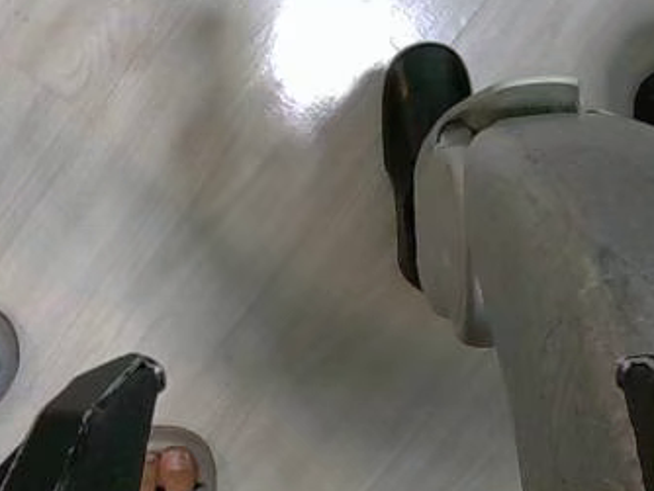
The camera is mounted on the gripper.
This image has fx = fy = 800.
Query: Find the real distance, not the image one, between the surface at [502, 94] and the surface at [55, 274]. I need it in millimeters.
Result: It's about 404 millimeters.
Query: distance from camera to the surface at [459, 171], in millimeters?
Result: It's 287 millimeters away.
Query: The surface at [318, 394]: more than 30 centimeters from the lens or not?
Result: Yes.
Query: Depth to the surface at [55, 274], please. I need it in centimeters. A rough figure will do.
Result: I'd estimate 61 centimeters.
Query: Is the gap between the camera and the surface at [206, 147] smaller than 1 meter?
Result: Yes.
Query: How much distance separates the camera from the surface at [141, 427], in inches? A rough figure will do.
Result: Roughly 4 inches.
